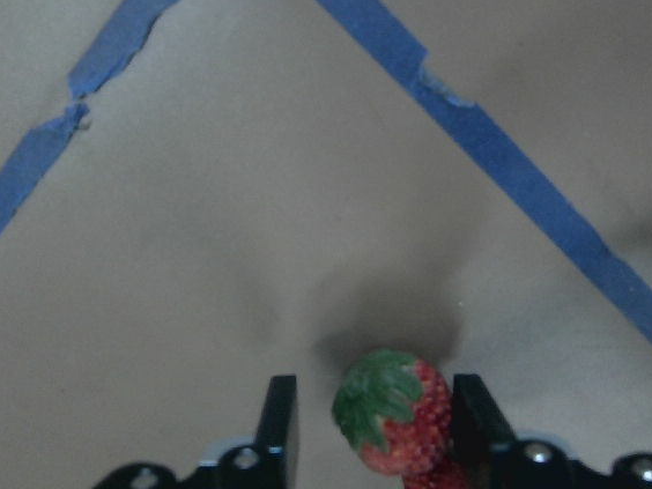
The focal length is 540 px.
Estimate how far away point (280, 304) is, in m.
0.15
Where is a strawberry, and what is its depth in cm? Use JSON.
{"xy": [392, 401], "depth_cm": 13.7}
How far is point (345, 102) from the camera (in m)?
0.13
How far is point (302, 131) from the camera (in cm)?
13.3
